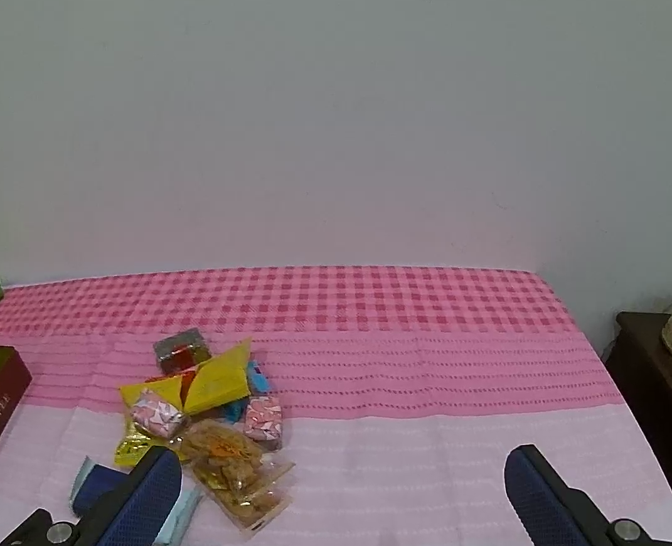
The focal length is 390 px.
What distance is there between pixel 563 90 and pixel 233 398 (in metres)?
0.61

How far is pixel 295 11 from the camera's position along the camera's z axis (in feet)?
1.42

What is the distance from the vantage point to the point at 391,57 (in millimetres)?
464

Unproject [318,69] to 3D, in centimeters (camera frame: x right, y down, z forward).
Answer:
(-2.5, -27.9, 47.4)

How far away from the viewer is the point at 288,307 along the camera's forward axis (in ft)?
1.67

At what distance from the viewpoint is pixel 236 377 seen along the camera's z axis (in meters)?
0.34

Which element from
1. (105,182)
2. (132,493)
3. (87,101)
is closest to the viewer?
(132,493)

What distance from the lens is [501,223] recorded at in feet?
1.87

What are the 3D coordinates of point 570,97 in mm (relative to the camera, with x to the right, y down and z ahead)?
(350, -285, 469)

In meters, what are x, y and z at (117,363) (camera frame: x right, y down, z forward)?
(-0.274, 0.103, 0.416)

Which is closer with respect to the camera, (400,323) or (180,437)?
(180,437)

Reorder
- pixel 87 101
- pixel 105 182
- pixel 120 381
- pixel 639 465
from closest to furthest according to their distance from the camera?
1. pixel 639 465
2. pixel 120 381
3. pixel 87 101
4. pixel 105 182

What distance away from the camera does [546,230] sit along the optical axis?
0.57 metres

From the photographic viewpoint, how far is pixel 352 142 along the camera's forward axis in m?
0.52

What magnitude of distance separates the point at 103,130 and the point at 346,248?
0.43 metres

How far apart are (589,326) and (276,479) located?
0.68 meters

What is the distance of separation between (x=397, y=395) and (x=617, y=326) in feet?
1.95

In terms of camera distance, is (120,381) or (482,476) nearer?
(482,476)

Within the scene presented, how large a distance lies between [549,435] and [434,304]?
0.24 metres

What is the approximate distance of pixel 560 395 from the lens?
0.36 m

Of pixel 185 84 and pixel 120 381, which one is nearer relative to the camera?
pixel 120 381

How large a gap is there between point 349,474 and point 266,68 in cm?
49.8

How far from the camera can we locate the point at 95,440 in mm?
313
